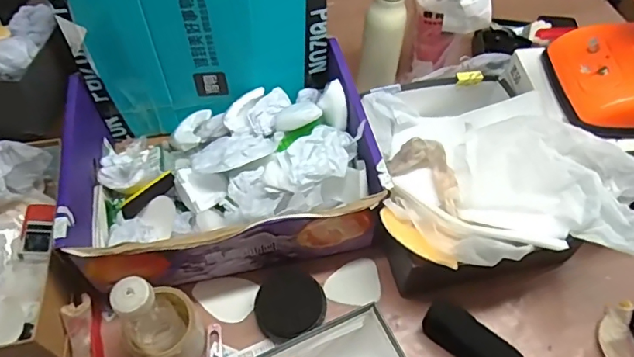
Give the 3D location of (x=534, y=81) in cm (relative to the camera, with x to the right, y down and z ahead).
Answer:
(33.5, -15.0, 77.4)

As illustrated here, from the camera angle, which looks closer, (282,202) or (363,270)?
(282,202)

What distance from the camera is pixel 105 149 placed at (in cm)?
78.3

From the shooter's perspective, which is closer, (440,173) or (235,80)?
(440,173)

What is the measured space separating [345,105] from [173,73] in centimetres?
26.0

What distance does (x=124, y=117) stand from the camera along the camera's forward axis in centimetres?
80.0

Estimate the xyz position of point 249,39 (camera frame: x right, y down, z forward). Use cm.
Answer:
(-9.5, -19.4, 70.4)

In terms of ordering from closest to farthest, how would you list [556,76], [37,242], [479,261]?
1. [479,261]
2. [37,242]
3. [556,76]

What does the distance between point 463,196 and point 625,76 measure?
28.8 cm

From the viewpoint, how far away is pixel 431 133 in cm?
83.7

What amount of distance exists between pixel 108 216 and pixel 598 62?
721mm

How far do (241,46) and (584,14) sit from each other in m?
0.804

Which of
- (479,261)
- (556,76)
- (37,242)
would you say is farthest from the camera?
(556,76)

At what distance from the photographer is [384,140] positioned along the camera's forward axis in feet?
2.649

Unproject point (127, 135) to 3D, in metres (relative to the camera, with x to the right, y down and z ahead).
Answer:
(-0.316, -0.072, 0.837)

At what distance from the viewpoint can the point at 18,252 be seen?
26.13 inches

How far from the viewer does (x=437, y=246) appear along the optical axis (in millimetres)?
600

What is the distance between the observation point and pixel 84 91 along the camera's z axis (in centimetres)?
74.3

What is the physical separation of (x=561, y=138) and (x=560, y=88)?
0.129 meters

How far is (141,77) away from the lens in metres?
0.751

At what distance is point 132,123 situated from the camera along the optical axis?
0.814 metres

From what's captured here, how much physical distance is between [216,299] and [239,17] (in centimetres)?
38.4
